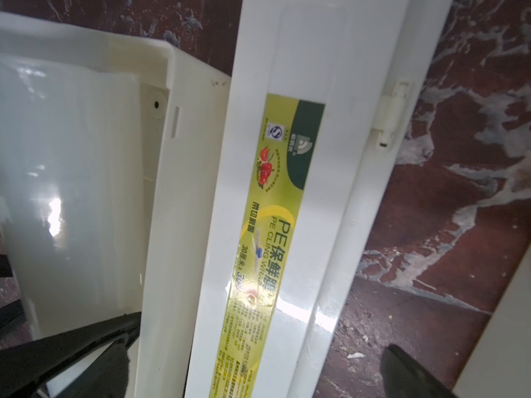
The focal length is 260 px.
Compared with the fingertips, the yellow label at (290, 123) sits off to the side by 1.8cm to the right.
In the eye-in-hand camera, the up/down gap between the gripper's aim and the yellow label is 6.7cm up.
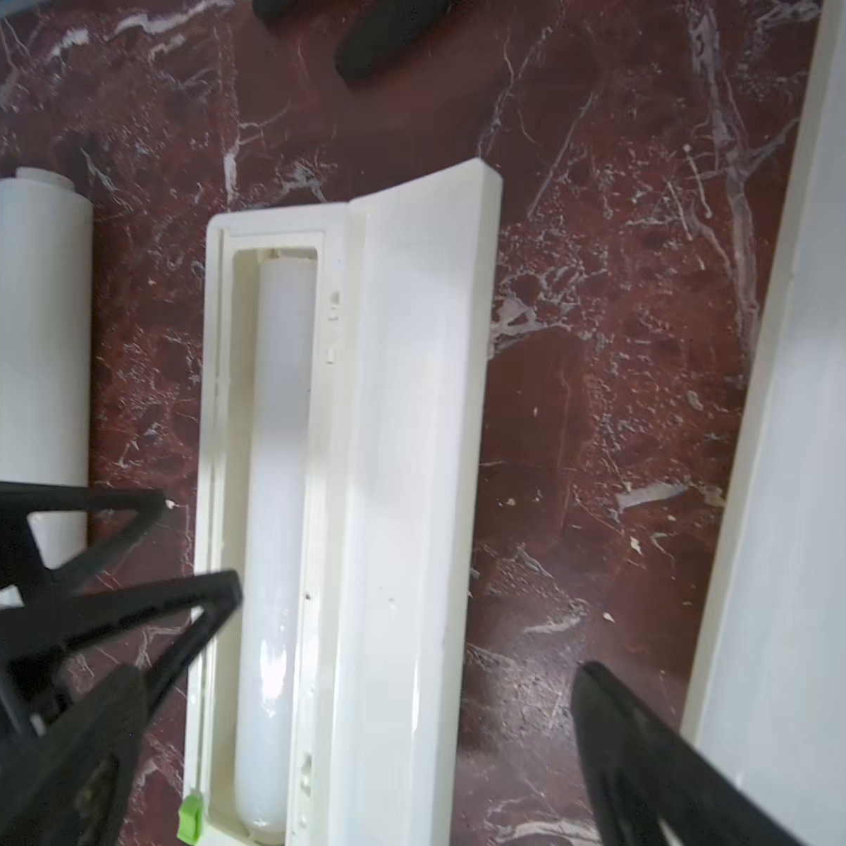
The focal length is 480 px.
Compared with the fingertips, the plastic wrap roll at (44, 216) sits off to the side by 23.7cm to the left.
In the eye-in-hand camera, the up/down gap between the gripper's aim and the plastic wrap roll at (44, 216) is 5.4cm up.
